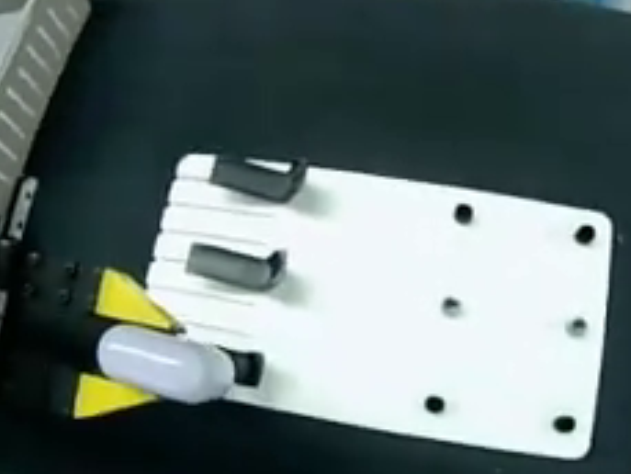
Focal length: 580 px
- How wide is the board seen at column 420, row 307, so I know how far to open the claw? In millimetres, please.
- 158 mm
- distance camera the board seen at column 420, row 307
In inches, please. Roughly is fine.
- 14 in
